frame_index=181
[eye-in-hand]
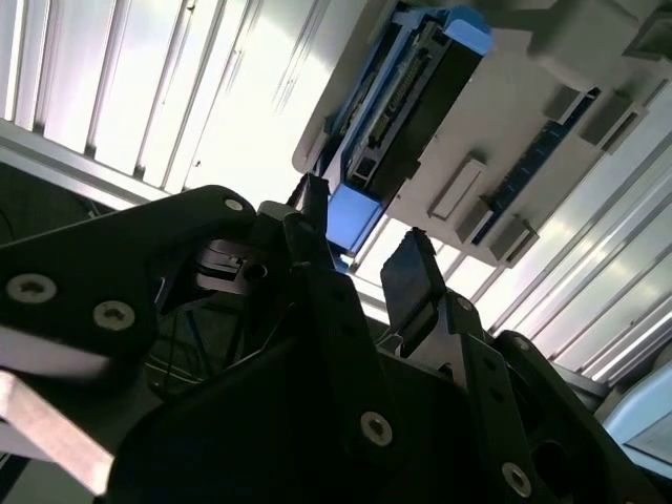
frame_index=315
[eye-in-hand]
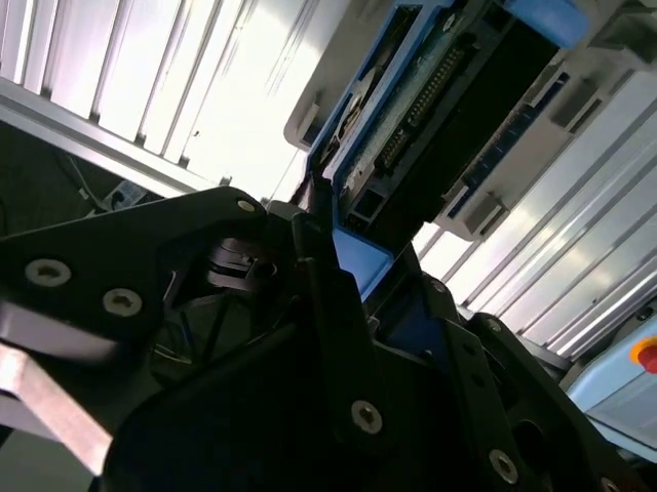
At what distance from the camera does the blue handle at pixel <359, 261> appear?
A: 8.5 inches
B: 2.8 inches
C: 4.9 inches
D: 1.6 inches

C: 4.9 inches

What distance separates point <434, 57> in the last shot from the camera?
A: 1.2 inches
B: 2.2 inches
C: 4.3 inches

C: 4.3 inches

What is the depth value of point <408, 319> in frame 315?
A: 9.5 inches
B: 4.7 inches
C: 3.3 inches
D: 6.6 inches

B: 4.7 inches

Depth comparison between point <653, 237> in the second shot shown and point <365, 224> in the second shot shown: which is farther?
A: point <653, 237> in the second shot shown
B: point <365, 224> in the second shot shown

A: point <653, 237> in the second shot shown

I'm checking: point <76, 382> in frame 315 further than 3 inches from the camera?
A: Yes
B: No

B: No

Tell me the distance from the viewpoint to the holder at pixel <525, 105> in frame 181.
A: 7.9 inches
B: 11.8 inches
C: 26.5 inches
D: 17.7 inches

B: 11.8 inches

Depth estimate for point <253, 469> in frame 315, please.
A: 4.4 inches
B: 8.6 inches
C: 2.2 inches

C: 2.2 inches

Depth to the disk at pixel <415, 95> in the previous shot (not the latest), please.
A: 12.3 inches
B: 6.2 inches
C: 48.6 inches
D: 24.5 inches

B: 6.2 inches

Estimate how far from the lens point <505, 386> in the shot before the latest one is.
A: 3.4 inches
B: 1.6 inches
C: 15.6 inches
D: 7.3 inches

A: 3.4 inches

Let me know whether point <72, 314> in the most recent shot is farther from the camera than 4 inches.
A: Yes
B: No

B: No

